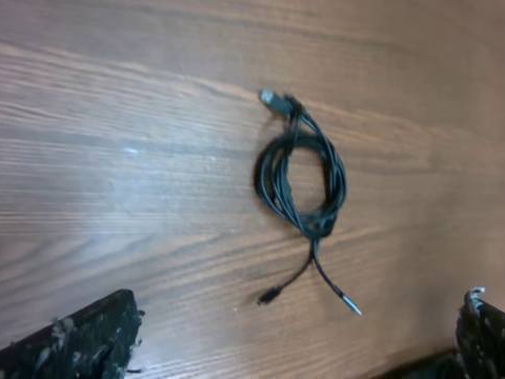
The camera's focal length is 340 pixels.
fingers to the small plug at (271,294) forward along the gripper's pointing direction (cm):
22.6
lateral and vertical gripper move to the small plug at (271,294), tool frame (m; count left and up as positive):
0.034, -0.205
